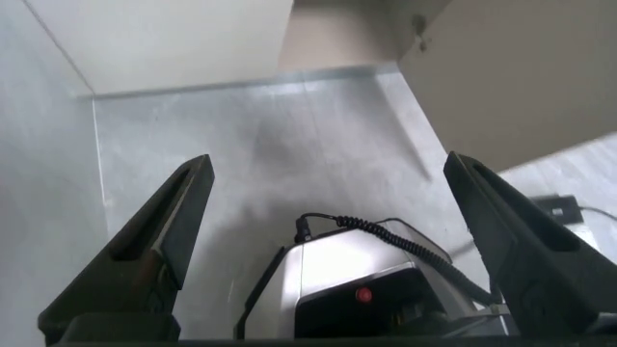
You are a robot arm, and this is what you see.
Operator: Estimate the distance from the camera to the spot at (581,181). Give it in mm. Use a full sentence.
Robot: Looking through the camera, the spot at (581,181) is about 1093mm away.
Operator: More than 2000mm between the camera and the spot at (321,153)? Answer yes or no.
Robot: No
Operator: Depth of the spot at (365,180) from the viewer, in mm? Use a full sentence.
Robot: The distance between the lens and the spot at (365,180) is 899mm.
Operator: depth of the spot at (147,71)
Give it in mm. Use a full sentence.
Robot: Along the camera's viewing axis, the spot at (147,71) is 592mm out.
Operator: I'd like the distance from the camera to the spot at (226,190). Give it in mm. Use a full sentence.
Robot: From the viewpoint of this photo, the spot at (226,190) is 789mm away.
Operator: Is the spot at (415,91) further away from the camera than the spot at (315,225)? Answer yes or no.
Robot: Yes
